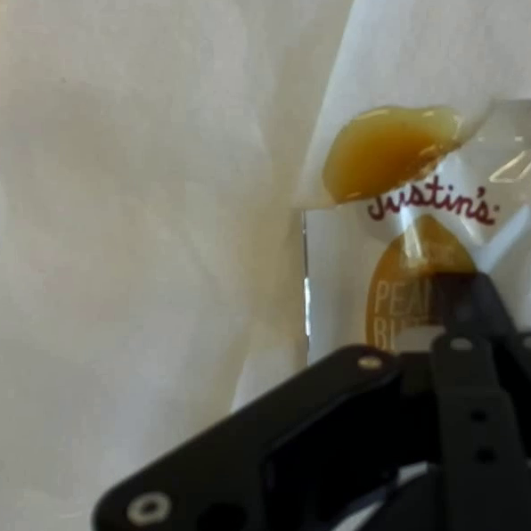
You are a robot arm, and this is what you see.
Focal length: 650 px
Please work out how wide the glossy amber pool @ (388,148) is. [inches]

0.8 inches

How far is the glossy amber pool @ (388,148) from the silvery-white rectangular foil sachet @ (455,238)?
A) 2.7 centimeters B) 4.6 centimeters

A

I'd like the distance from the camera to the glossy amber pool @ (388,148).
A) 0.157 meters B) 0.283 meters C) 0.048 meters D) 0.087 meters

A

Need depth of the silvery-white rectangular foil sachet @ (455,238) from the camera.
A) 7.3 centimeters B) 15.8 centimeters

B

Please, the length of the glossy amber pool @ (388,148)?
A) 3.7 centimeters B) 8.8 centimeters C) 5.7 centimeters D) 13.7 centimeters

A

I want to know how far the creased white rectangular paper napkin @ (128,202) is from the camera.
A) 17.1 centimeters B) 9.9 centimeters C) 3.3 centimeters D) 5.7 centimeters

A

